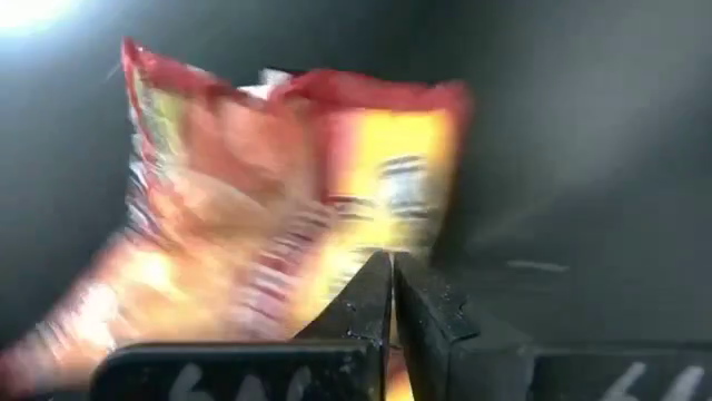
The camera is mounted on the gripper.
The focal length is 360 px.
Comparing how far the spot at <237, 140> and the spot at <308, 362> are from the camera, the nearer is the spot at <308, 362>.
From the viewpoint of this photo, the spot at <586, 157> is 13.4 cm away.
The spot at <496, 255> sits 14.4 cm from the camera.
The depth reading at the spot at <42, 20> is 16.1 cm.
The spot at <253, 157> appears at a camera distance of 14.5 cm.
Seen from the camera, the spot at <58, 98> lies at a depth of 16.5 cm.
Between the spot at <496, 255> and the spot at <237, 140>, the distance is 11.3 cm.
